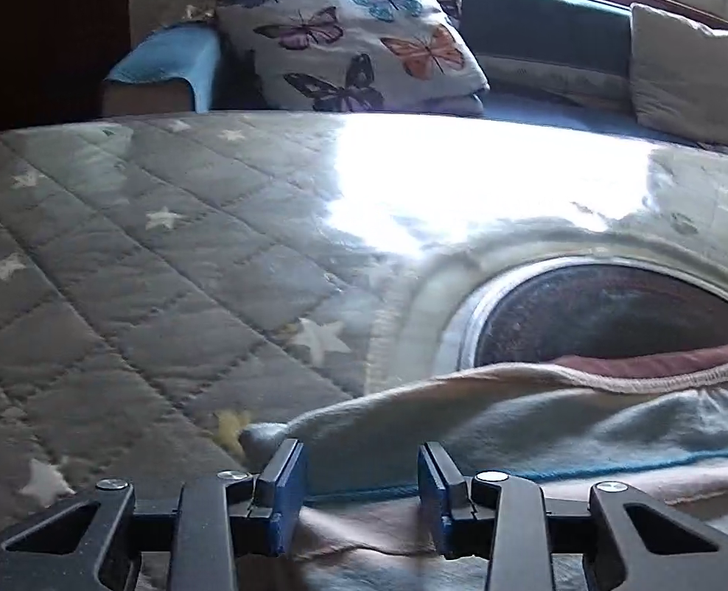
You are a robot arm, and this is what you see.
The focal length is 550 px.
Could you tell me how far apart the table at <63, 261> and the spot at <469, 15> really are (millimeters)? No need to be exact.
around 1684 mm

How far back from the spot at <368, 27> is the spot at <586, 69> along the optical axis (millimeters)? No need to be exact.
around 381 mm

Distance from camera: which is greater, the table at <63, 261> or the spot at <76, 553>?
the table at <63, 261>

Tell me the distance between the camera and the spot at <349, 435>. Give it in millimeters. No need to be exact.
around 167 mm

